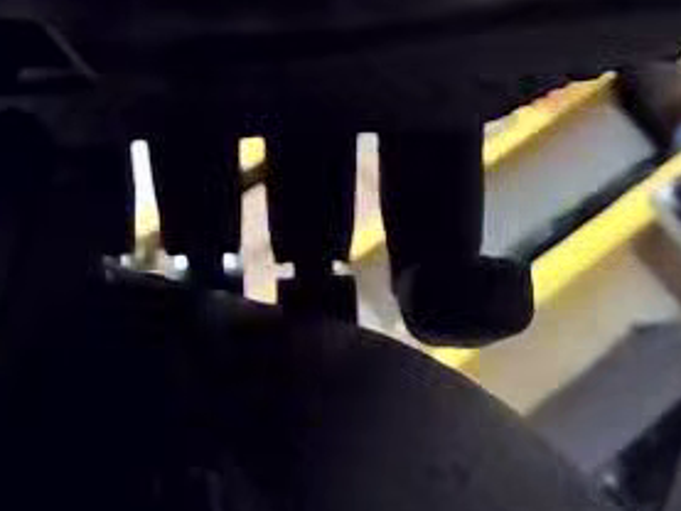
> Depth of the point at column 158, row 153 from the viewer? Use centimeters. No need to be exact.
About 12 centimeters.
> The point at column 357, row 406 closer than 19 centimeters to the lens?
Yes.
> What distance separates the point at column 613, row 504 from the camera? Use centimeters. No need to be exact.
Somewhere near 10 centimeters.
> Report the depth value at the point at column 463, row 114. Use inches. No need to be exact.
Roughly 3 inches from the viewpoint.
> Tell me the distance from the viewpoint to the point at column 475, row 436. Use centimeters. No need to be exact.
9 centimeters from the camera.
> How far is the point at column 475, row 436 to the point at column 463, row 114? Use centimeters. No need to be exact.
About 4 centimeters.
